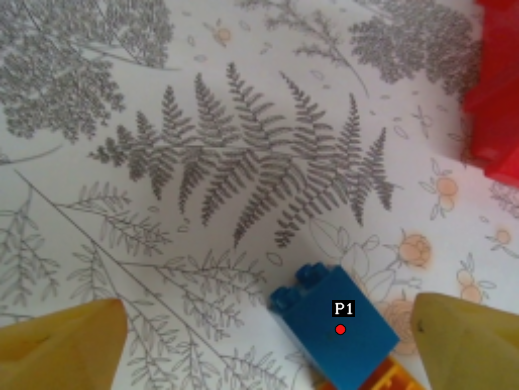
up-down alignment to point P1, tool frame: 2.8 centimetres down.
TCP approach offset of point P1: 1.8 centimetres.
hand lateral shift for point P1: 2.9 centimetres to the right.
